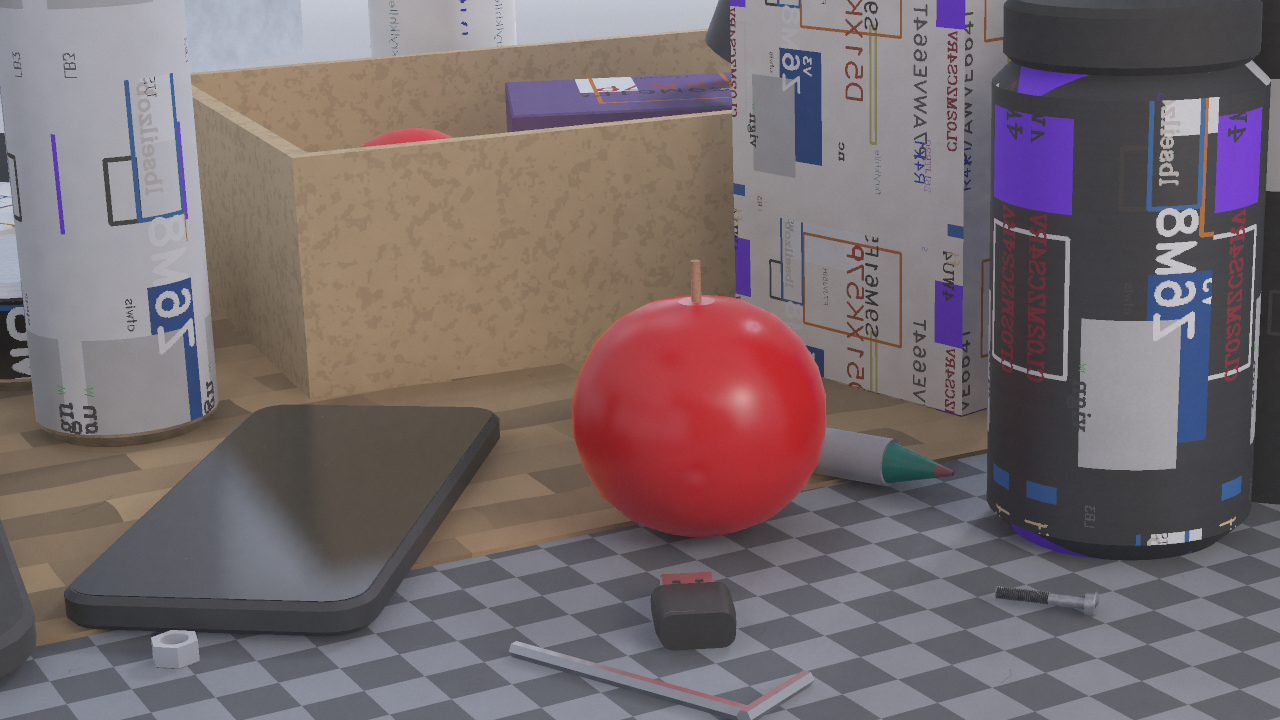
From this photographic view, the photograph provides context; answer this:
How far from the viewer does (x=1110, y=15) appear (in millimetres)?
494

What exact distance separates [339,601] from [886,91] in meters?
0.237

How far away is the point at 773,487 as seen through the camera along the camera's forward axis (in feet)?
1.741

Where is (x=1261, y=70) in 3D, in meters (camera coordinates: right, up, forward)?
(0.146, 0.068, 0.519)

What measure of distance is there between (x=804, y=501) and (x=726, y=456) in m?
0.062

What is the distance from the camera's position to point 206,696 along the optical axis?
47.0 cm

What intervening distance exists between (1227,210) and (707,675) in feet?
0.527

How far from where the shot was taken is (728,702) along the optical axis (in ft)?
1.482

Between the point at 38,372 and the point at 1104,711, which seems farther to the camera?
the point at 38,372

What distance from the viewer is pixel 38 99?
0.608 meters

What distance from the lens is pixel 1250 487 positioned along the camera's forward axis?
538mm

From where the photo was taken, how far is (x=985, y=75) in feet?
2.028

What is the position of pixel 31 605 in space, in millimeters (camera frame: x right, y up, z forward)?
(-137, -55, 499)

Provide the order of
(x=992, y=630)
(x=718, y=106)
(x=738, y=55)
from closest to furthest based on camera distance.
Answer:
(x=992, y=630)
(x=738, y=55)
(x=718, y=106)

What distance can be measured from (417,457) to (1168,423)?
0.653 ft

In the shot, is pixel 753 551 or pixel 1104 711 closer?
pixel 1104 711

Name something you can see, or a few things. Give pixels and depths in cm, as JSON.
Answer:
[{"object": "bolt", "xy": [1052, 598], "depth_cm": 49.9}, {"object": "hex key", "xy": [663, 687], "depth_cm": 46.0}]

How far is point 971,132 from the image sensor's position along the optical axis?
61.9 cm
